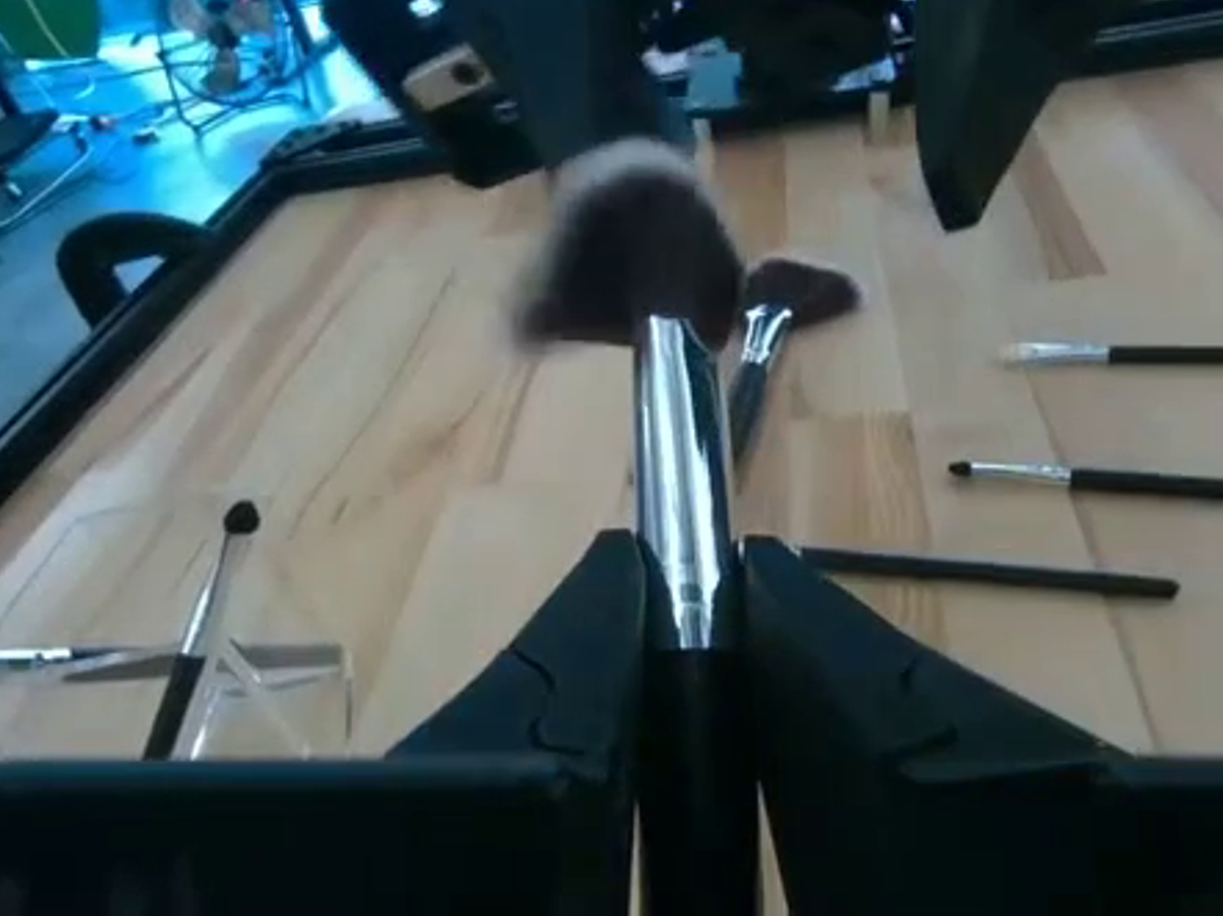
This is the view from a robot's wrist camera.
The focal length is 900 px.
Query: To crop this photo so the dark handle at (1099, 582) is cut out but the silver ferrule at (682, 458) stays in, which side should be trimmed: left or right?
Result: right
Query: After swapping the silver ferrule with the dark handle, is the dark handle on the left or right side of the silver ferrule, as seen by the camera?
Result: left
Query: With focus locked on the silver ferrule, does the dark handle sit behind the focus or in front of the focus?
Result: behind the focus
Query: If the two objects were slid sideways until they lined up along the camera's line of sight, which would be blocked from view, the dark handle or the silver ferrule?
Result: the dark handle
